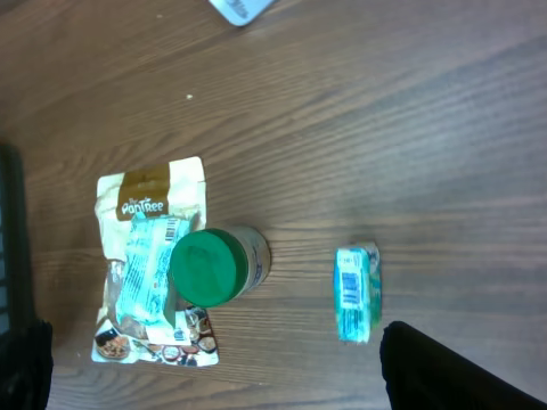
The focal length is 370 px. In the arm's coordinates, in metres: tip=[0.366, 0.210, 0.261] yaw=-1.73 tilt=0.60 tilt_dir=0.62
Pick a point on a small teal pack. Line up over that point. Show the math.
Small teal pack: at (357, 275)
Spot straight below the gripper: (354, 237)
Gap right in the picture ≈ 0.009 m
Gap up in the picture ≈ -0.023 m
Picture right, in the arm's axes = (cos(yaw), sin(yaw)) = (cos(-1.73), sin(-1.73)) = (-0.159, -0.987)
Picture up, in the arm's axes = (-sin(yaw), cos(yaw)) = (0.987, -0.159)
Move = gap right × picture right + gap up × picture up = 0.009 × (-0.159, -0.987) + (-0.023) × (0.987, -0.159) = (-0.024, -0.005) m
Target = tip + move = (0.366, 0.210) + (-0.024, -0.005) = (0.342, 0.205) m
Length of the move = √((-0.024)² + (-0.005)²) = 0.025 m
Lined up before moving (within 0.02 m)? 0.025 ≥ 0.02, so no
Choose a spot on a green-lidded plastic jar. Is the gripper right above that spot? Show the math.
Green-lidded plastic jar: at (220, 256)
Spot straight below the gripper: (354, 237)
Gap right in the picture ≈ -0.096 m
Gap up in the picture ≈ -0.012 m
Picture right, in the arm's axes = (cos(yaw), sin(yaw)) = (cos(-1.73), sin(-1.73)) = (-0.159, -0.987)
Picture up, in the arm's axes = (-sin(yaw), cos(yaw)) = (0.987, -0.159)
Move = gap right × picture right + gap up × picture up = -0.096 × (-0.159, -0.987) + (-0.012) × (0.987, -0.159) = (0.003, 0.097) m
Target = tip + move = (0.366, 0.210) + (0.003, 0.097) = (0.369, 0.307) m
Length of the move = √(0.003² + 0.097²) = 0.097 m
Lined up (within 0.02 m)? 0.097 ≥ 0.02, so no
